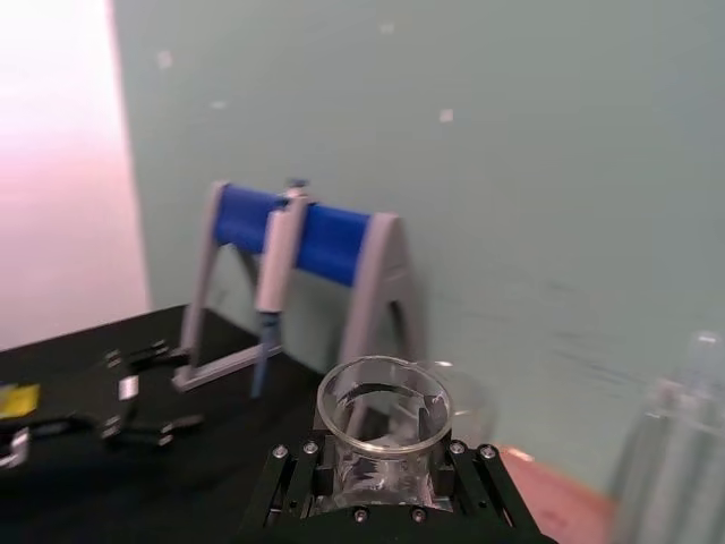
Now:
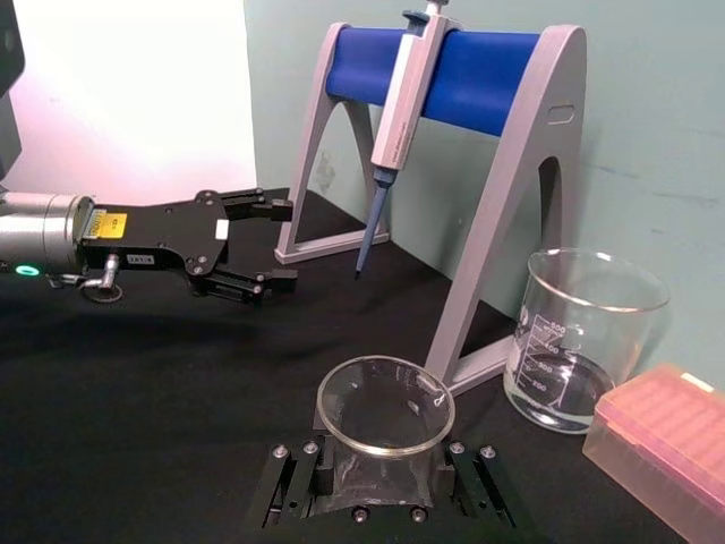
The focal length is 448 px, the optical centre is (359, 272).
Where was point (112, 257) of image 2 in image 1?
[21, 433]
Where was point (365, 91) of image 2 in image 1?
[247, 241]
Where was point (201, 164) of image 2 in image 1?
[88, 287]
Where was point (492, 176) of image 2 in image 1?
[352, 320]
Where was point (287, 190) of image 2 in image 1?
[182, 310]
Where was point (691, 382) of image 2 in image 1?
[516, 455]
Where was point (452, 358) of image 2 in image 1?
hidden
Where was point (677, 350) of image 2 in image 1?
[510, 429]
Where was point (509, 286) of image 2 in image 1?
hidden
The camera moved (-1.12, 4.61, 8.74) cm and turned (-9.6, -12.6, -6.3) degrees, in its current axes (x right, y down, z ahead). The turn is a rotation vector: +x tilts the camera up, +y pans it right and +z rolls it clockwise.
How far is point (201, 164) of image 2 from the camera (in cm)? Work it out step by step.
Same point in image 1: (88, 287)
Lens distortion: small
Corrected for the turn = (88, 287) rotated by (9.6, 12.6, 6.3) degrees = (210, 191)
Shift in y = 191 - 164 = 27 px
Pixels from centre = 191 - 272 = -81 px
Depth = (focal length * move down - pixels from centre * move ahead) / shift = (448 * 4.61 - (-81) * 8.74) / 27 = (2065.28 - (-707.94)) / 27 = 2773.22 / 27 = 102.7 cm
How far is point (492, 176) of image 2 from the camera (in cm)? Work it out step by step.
Same point in image 1: (352, 320)
Lens distortion: small
Corrected for the turn = (352, 320) rotated by (9.6, 12.6, 6.3) degrees = (450, 249)
Shift in y = 249 - 176 = 73 px
Pixels from centre = 249 - 272 = -23 px
Depth = (focal length * move down - pixels from centre * move ahead) / shift = (448 * 4.61 - (-23) * 8.74) / 73 = (2065.28 - (-201.02)) / 73 = 2266.3 / 73 = 31.0 cm
